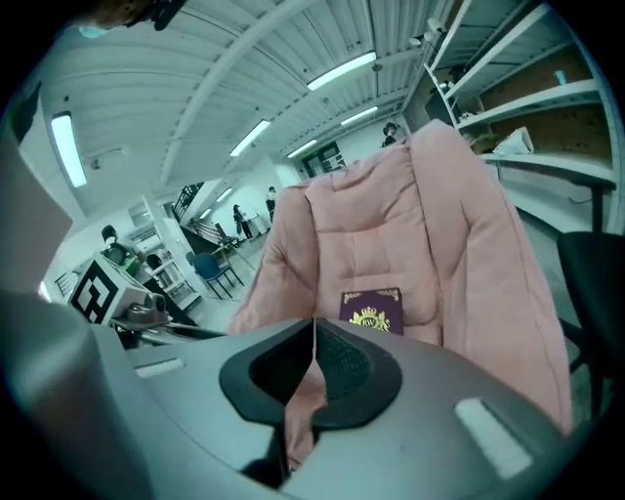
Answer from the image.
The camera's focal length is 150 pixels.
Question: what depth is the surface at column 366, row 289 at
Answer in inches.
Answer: 16.0 in

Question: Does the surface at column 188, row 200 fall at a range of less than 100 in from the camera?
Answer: No

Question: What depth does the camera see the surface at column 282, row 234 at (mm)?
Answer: 490 mm

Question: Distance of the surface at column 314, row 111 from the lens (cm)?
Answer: 317.4 cm

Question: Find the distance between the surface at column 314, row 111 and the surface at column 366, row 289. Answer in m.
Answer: 4.664 m

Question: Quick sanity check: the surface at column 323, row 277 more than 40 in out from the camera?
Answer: No

